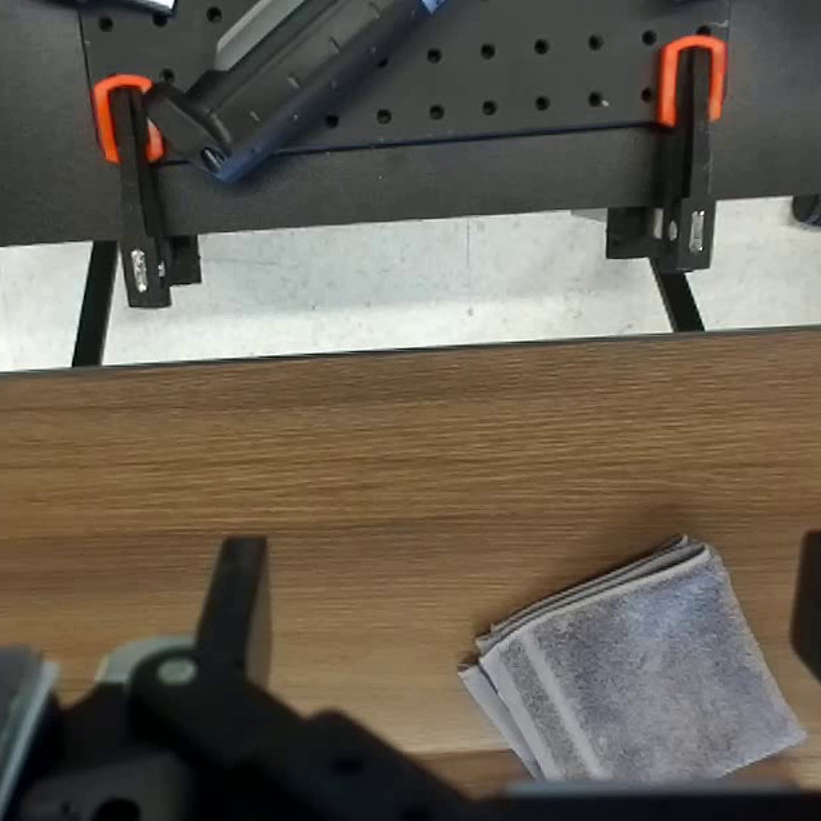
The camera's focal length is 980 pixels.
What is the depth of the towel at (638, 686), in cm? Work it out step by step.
Real size ≈ 18.0 cm
Edges: (509, 745), (753, 634)
Size in pixels = √((753 − 509)² + (745 − 634)²) = 268 px
Distance = focal length × real size ÷ size in pixels = 980 × 18.0 ÷ 268 = 65.8 cm
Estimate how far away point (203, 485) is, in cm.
63.3
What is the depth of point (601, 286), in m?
1.30
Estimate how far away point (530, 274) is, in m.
1.29
